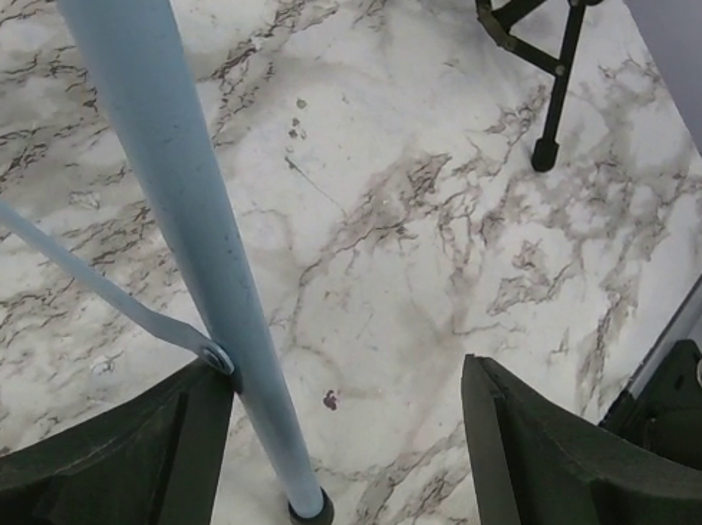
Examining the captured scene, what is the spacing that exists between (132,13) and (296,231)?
214mm

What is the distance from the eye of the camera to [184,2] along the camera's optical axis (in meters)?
0.283

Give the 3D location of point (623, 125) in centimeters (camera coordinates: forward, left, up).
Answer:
(46.5, -22.7, 11.4)

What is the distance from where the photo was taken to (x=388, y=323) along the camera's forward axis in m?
0.302

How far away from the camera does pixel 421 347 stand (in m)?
0.309

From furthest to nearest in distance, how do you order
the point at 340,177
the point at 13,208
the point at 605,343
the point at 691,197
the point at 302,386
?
the point at 691,197 > the point at 605,343 > the point at 340,177 > the point at 302,386 > the point at 13,208

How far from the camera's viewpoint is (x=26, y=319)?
217mm

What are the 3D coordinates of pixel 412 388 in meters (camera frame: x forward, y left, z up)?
(0.300, -0.034, -0.068)

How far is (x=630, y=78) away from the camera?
1.601 feet

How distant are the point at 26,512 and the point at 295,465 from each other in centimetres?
13.1

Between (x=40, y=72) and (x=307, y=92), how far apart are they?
0.126 m

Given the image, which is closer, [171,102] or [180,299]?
[171,102]

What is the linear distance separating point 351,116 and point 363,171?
32 millimetres

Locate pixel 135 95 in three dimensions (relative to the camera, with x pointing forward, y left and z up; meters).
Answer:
(0.079, 0.029, 0.023)

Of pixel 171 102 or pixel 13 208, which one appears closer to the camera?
pixel 171 102

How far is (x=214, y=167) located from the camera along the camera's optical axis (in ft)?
0.314

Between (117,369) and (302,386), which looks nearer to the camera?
(117,369)

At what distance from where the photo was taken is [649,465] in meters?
0.074

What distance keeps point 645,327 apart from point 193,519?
403 millimetres

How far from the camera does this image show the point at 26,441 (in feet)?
0.682

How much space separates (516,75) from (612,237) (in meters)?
0.142

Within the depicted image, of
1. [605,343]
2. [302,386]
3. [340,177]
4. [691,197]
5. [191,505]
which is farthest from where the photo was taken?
[691,197]

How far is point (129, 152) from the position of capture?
88 mm
